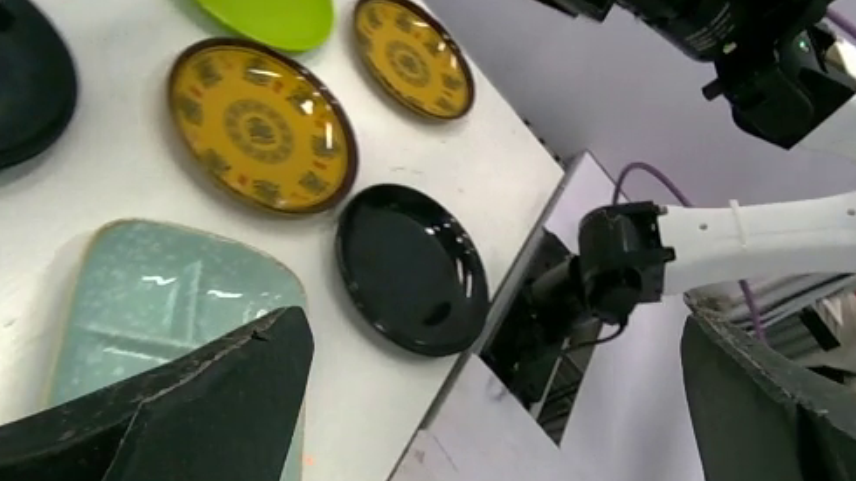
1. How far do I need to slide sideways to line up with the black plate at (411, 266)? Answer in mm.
left: 82 mm
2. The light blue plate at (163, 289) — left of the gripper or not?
yes
